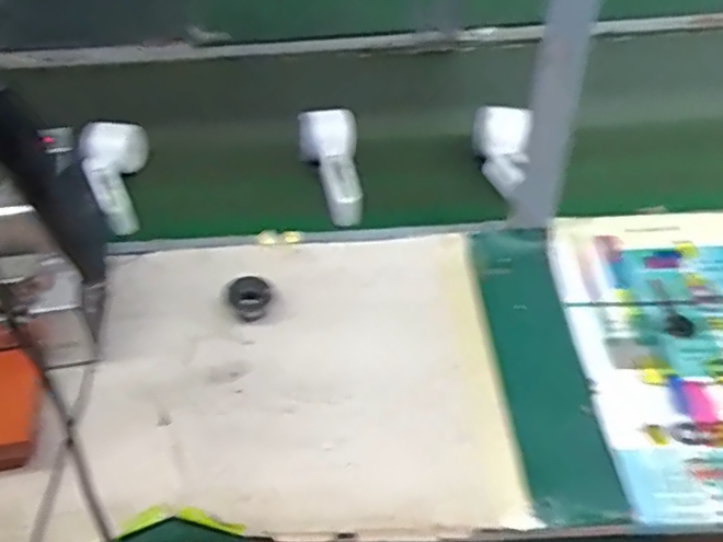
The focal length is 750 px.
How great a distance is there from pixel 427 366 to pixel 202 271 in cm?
26.4

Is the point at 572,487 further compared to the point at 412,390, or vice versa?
the point at 412,390

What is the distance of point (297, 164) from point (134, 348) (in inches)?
14.60

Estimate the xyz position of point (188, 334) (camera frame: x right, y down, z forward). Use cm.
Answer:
(-16.7, 6.2, 71.9)

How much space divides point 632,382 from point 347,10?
1081 mm

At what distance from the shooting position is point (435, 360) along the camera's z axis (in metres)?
0.686

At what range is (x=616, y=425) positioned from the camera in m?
0.635

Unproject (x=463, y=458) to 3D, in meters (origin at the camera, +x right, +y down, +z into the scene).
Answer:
(0.082, 0.150, 0.613)

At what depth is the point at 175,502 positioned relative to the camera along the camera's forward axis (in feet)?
1.929

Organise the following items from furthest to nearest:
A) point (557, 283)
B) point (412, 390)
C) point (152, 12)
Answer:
point (152, 12) > point (557, 283) > point (412, 390)

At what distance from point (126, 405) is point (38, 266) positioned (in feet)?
0.495

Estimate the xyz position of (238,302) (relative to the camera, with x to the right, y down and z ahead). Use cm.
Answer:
(-12.2, 3.1, 73.8)

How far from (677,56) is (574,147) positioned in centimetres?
42.8

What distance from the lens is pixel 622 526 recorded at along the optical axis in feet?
1.884

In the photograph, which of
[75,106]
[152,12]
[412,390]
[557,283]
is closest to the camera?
[412,390]

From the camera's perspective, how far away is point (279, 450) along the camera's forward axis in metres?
0.621

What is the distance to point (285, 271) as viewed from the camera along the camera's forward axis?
78.0cm

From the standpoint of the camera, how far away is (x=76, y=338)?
0.683 metres

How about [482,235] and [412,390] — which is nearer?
[412,390]

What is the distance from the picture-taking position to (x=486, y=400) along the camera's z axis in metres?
0.653

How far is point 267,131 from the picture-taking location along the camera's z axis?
39.39 inches

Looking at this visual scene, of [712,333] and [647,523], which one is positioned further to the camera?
[712,333]

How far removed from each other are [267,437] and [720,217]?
536 mm
